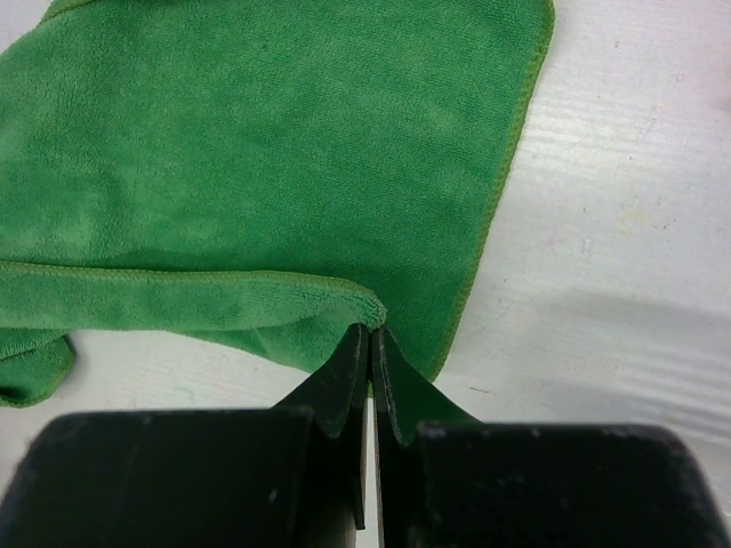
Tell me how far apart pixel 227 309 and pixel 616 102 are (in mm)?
193

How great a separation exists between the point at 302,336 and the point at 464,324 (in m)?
0.08

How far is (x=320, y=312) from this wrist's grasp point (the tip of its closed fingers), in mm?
43

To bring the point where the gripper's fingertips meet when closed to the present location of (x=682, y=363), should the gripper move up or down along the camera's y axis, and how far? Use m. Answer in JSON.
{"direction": "down", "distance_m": 0.021}

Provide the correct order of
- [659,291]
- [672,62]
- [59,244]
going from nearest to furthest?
1. [672,62]
2. [659,291]
3. [59,244]

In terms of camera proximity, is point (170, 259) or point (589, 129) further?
point (170, 259)

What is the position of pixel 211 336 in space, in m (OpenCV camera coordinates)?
(-0.084, 0.028, 0.232)

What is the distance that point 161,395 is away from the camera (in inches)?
10.43

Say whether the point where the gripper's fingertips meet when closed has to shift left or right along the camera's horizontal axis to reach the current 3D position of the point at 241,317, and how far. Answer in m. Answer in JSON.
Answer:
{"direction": "left", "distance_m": 0.060}

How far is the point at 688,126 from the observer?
185 mm

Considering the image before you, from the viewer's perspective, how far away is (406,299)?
0.721 feet

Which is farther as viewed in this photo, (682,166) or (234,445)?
(682,166)

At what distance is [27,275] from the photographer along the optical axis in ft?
0.74

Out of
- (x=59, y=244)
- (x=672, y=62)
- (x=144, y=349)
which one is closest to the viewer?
(x=672, y=62)

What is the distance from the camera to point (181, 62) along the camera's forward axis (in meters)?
0.20

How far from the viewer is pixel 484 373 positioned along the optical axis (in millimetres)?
229

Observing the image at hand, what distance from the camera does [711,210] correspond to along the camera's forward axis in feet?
0.63

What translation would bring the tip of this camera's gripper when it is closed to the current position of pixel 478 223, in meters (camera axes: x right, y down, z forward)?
(0.049, -0.045, 0.058)

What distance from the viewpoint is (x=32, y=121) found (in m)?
0.21

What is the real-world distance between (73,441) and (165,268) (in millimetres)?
219

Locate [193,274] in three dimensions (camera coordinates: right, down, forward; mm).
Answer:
(-88, -3, 218)

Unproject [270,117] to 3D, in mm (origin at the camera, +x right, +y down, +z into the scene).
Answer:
(-48, -76, 207)

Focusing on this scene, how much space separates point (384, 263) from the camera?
21.7 cm

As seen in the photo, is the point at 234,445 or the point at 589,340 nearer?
the point at 234,445

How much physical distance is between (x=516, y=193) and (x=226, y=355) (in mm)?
174

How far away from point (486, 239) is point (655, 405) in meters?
0.12

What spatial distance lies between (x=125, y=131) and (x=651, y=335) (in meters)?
0.27
